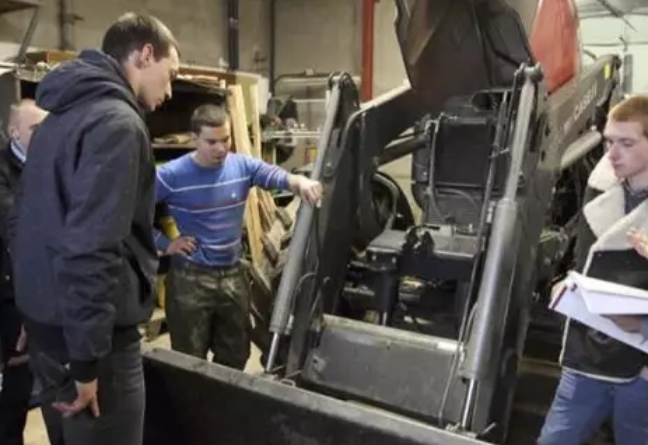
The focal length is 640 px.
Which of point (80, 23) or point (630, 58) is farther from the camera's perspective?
point (80, 23)

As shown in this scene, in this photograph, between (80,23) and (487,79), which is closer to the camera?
(487,79)

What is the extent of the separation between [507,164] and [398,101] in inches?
26.2

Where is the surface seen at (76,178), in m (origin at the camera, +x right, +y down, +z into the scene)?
(-0.59, -0.10, 1.57)

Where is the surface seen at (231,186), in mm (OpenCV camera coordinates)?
(-399, -155, 2833)

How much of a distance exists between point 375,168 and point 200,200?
0.78 metres

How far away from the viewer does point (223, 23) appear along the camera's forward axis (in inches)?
308

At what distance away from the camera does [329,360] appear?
2.18 metres

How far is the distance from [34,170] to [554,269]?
196 cm

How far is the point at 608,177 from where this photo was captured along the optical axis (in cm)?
195

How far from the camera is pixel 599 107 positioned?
2761 millimetres

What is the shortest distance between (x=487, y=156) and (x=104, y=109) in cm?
134

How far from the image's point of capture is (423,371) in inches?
78.3

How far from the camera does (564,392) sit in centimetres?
200

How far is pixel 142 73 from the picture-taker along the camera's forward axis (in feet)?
5.78

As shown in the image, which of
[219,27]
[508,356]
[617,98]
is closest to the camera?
[508,356]

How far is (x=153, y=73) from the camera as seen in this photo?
5.82 ft

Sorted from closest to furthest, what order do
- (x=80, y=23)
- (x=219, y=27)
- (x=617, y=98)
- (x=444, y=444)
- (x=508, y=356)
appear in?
(x=444, y=444) → (x=508, y=356) → (x=617, y=98) → (x=80, y=23) → (x=219, y=27)

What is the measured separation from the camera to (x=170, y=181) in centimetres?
282

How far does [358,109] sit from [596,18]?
169cm

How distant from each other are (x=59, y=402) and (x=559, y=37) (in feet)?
6.51

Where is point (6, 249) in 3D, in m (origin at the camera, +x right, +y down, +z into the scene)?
(-1.28, 0.11, 2.66)
